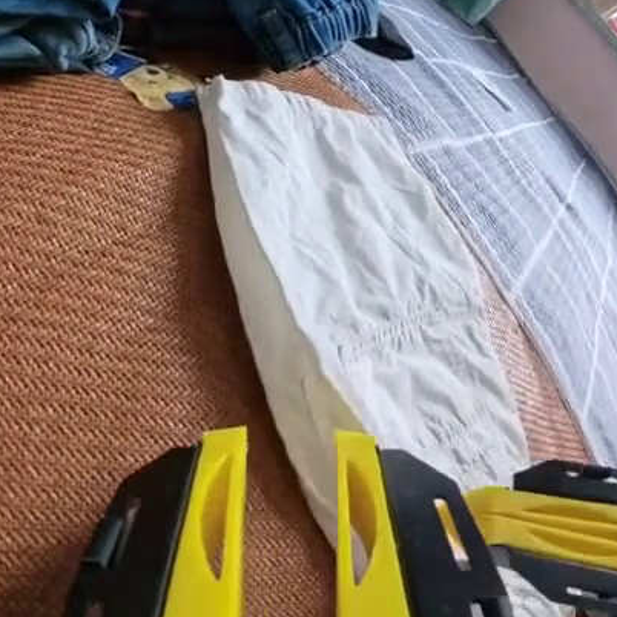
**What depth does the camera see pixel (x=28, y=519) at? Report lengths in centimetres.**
Approximately 22.3 cm.

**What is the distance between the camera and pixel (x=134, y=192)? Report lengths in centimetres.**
It's about 40.5 cm away.

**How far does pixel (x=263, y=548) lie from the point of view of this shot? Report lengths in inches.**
About 12.3 in.

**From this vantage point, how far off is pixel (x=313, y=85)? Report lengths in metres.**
It's 0.735 m away.

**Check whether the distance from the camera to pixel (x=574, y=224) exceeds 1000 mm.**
Yes

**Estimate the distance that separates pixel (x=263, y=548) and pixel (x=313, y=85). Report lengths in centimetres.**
That's roughly 72.8 cm.

